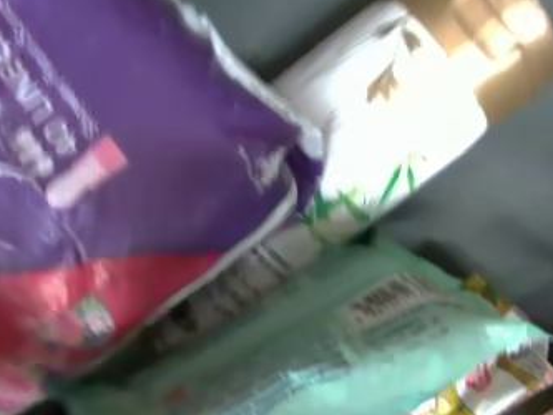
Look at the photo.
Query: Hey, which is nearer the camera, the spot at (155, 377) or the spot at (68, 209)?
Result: spot at (68, 209)
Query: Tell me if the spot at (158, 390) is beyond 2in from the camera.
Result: yes
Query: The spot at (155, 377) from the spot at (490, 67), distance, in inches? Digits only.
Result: 4.7
